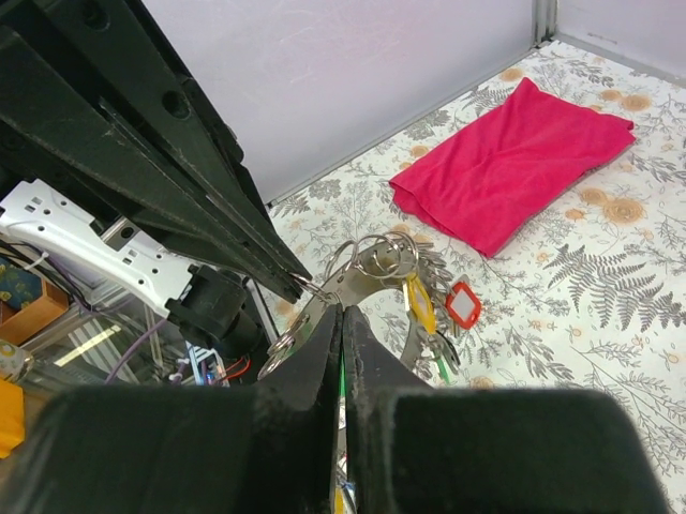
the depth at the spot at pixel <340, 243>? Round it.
That's 65 centimetres.
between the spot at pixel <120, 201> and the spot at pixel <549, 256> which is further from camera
The spot at pixel <549, 256> is further.
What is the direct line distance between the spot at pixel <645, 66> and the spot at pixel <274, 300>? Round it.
~70 centimetres
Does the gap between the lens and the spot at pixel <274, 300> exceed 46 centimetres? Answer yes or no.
Yes.
